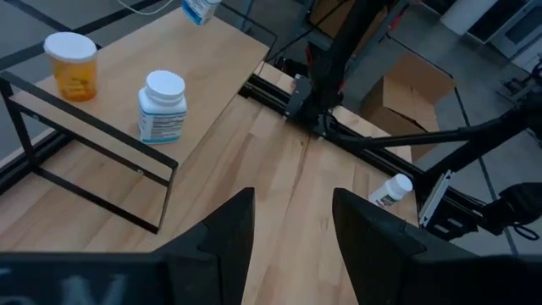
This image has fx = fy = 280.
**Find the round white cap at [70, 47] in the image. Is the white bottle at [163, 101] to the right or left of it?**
right

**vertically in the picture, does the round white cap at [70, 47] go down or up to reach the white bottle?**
down

